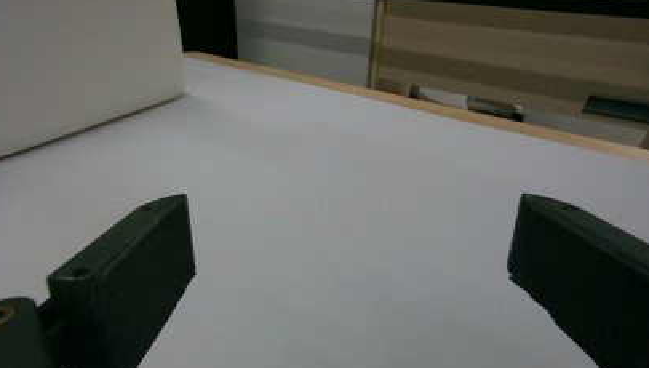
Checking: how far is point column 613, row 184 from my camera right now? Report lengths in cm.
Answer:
30.0
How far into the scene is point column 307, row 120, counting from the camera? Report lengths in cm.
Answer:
39.5
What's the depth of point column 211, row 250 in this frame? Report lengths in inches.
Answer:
8.7
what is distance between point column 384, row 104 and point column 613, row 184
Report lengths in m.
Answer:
0.248
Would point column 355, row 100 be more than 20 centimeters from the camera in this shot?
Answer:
Yes.
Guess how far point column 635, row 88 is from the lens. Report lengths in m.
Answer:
1.110
